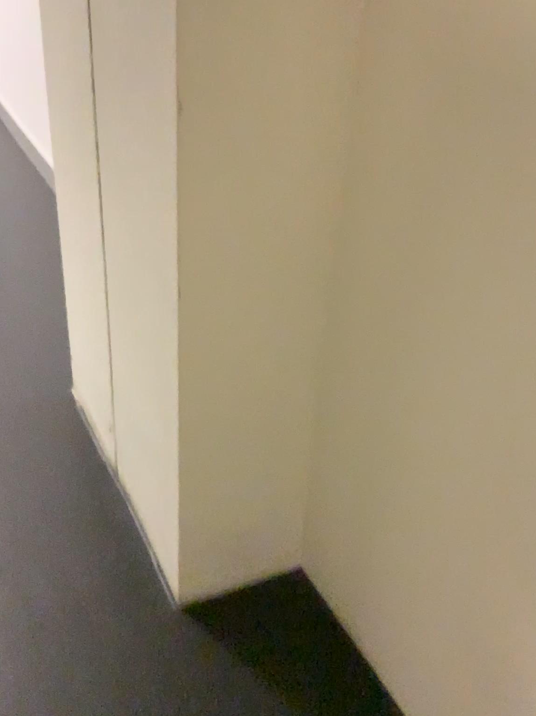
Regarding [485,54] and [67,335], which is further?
[67,335]

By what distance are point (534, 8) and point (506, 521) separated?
1.35 feet

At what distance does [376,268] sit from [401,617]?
394mm

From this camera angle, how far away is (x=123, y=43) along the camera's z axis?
78cm

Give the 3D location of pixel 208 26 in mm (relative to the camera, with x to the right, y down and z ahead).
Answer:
(-52, -287, 649)

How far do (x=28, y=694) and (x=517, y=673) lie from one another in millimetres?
561

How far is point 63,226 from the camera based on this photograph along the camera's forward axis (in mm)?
1175

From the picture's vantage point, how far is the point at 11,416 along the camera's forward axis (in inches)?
53.8

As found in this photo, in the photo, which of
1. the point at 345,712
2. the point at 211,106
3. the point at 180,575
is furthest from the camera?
the point at 180,575

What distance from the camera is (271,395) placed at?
89cm

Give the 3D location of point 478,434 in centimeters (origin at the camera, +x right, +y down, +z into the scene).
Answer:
(19, 7, 68)

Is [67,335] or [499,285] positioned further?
[67,335]

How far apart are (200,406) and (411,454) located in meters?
0.24

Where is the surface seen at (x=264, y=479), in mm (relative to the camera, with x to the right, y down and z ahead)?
(-5, 153, 954)

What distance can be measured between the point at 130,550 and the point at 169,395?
1.09 feet

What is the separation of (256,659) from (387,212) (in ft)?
1.91

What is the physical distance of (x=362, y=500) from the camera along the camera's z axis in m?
0.89

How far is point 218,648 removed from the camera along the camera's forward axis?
968mm

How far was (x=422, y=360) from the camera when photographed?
2.41 ft

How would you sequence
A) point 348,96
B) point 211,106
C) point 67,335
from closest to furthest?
1. point 211,106
2. point 348,96
3. point 67,335

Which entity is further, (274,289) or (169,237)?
(274,289)

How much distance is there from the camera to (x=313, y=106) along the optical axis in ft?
2.39

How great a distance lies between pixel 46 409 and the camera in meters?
1.39
